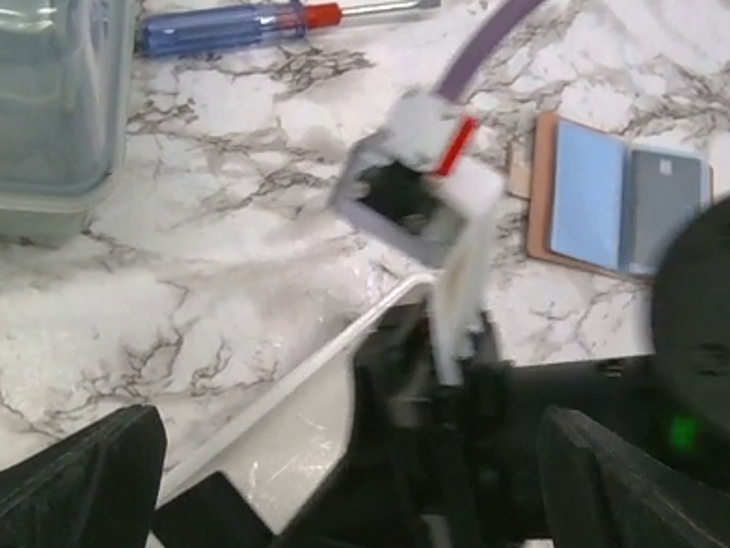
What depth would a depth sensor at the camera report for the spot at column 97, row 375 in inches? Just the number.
15.3

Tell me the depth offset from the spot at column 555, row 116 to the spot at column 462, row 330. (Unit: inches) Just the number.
-11.7

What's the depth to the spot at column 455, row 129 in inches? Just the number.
7.4

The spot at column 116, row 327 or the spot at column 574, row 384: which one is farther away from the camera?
spot at column 116, row 327

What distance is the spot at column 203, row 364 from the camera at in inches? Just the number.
16.1

